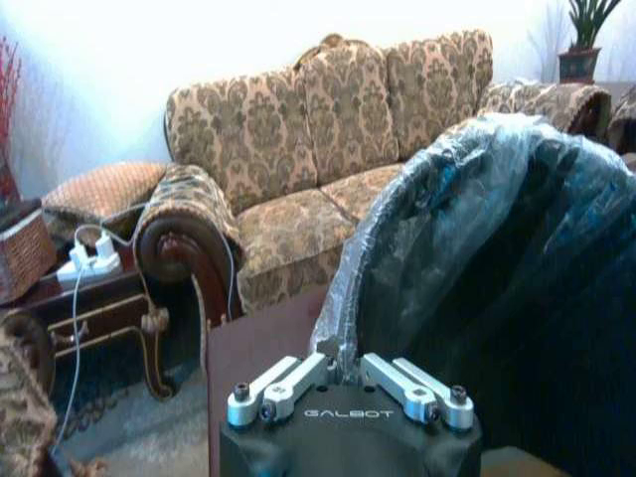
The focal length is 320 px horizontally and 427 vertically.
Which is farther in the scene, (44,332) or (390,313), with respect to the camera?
(44,332)

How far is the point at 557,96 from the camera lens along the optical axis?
5.568 ft

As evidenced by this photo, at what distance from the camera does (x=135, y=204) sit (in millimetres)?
1494

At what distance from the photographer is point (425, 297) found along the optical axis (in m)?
0.270

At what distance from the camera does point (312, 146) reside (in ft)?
6.161

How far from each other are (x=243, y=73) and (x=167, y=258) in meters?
1.138

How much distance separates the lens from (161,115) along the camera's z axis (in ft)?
6.211

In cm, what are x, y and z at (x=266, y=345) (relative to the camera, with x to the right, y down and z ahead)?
(-13.7, 19.4, 80.7)

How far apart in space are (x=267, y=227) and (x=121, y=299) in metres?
0.635

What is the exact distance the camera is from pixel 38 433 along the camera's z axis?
2.381 ft

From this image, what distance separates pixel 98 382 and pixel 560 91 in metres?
2.627

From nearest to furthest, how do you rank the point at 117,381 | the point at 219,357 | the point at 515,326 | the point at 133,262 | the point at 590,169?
1. the point at 590,169
2. the point at 515,326
3. the point at 219,357
4. the point at 133,262
5. the point at 117,381

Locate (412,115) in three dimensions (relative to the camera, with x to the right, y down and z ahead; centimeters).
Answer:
(56.6, -58.7, 200.7)

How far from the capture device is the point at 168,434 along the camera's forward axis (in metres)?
1.339

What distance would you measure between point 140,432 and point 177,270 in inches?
23.09

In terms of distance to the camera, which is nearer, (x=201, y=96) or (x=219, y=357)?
(x=219, y=357)

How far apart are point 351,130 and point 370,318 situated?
5.760 feet

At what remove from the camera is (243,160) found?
5.796 feet

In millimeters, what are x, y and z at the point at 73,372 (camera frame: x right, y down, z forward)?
(-1000, 394, 1293)

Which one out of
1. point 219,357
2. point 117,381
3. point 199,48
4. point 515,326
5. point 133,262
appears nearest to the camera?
point 515,326

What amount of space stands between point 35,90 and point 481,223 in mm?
2248

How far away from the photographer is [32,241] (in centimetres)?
128.7

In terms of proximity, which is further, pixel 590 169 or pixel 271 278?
pixel 271 278
